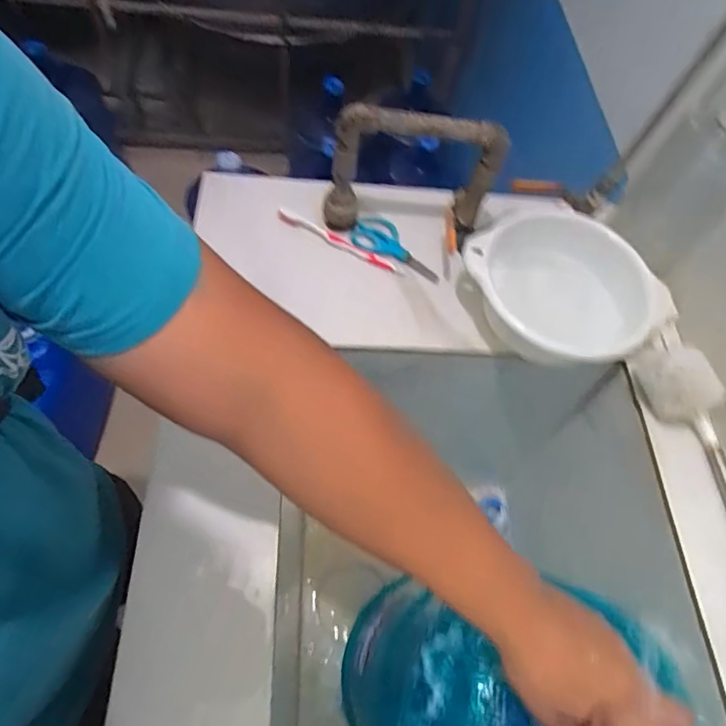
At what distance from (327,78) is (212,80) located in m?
0.446

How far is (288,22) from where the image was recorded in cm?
156.6

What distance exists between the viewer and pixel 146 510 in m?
0.490

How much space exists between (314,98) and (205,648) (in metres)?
1.580

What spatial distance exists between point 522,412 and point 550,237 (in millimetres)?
262

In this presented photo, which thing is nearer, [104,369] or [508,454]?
[104,369]

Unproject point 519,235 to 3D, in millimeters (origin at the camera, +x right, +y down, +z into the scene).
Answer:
(199, -161, 659)

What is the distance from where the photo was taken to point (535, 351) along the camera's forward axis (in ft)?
2.033

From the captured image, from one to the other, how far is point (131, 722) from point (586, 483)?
0.642 meters

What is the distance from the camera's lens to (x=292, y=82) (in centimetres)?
166.0

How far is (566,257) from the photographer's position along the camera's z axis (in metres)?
0.642

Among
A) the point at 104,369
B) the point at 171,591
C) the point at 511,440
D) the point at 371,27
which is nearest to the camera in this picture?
the point at 104,369

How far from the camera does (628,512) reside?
0.758m

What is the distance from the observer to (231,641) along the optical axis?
0.452 metres

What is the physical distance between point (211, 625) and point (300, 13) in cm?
170.4

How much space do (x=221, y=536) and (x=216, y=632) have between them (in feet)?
0.264

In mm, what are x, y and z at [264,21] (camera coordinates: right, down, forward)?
(-298, -1030, 1566)

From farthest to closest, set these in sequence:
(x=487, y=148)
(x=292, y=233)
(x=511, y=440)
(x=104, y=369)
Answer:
(x=511, y=440) > (x=292, y=233) > (x=487, y=148) > (x=104, y=369)

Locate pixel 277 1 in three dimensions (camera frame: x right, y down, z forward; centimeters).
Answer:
(-25.5, -108.5, 155.8)

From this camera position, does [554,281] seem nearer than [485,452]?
Yes

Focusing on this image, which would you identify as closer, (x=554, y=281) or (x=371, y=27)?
(x=554, y=281)

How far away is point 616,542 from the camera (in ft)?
2.545

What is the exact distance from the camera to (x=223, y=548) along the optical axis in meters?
0.485
